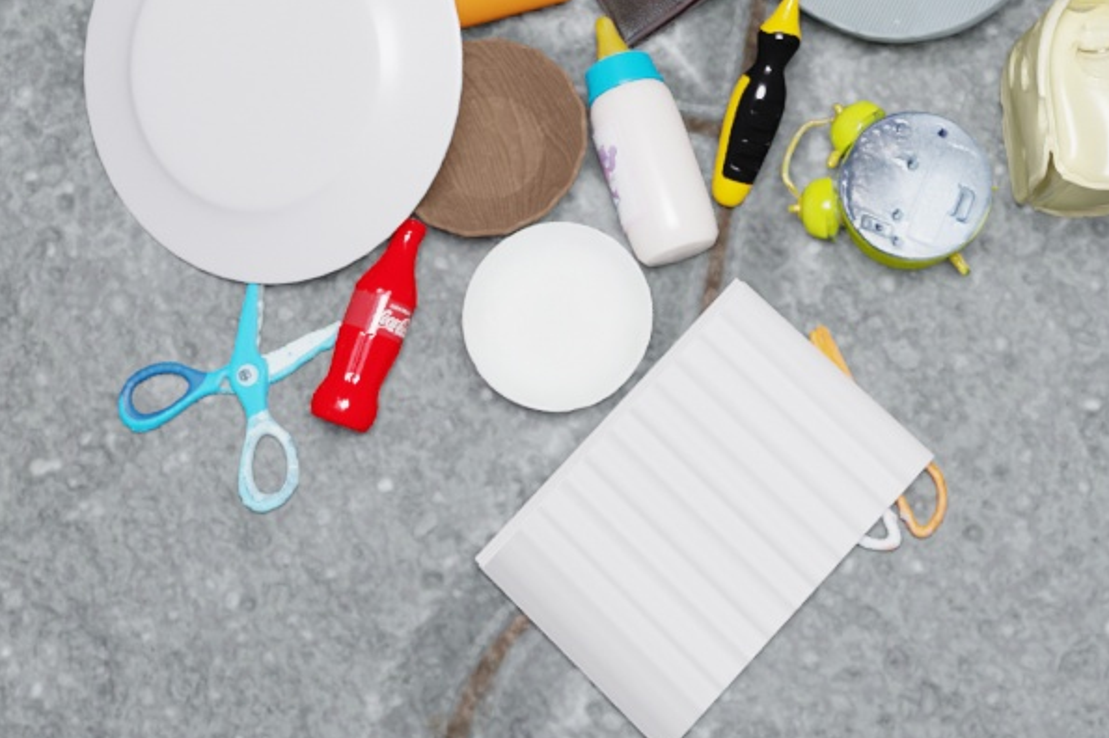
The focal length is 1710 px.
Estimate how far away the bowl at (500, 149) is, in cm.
97.1
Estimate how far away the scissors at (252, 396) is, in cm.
95.5
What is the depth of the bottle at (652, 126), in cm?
95.9
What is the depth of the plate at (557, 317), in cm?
94.7
